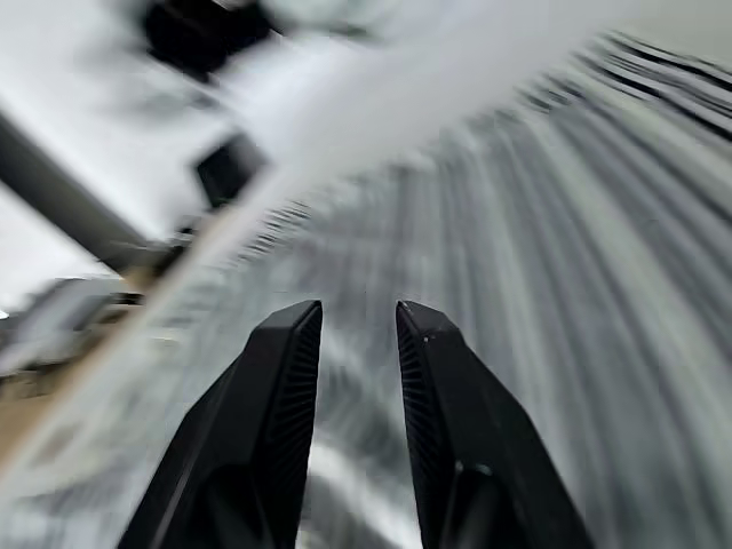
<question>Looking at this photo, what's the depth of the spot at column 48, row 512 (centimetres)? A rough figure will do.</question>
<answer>approx. 25 cm</answer>
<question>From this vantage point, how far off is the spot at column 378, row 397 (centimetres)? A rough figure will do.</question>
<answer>approx. 15 cm</answer>
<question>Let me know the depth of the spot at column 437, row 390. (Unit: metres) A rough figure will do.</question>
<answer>approx. 0.06 m</answer>
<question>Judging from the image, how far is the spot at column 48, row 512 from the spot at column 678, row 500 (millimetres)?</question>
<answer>approx. 369 mm</answer>
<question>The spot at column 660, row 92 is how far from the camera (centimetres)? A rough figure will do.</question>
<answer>approx. 21 cm</answer>
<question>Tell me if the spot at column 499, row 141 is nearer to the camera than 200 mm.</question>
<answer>no</answer>
